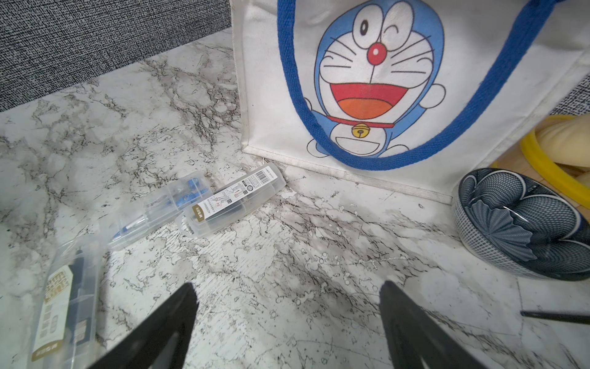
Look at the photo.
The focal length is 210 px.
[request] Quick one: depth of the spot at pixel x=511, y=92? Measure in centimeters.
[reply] About 18.7 centimeters
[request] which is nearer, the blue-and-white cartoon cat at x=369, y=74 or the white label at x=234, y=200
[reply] The blue-and-white cartoon cat
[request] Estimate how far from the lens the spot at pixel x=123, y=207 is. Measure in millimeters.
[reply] About 269 millimeters
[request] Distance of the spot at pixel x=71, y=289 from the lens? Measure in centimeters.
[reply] About 20.0 centimeters
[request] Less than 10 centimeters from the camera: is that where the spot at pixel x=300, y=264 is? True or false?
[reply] False
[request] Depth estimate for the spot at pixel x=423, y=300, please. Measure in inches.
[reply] About 8.4 inches
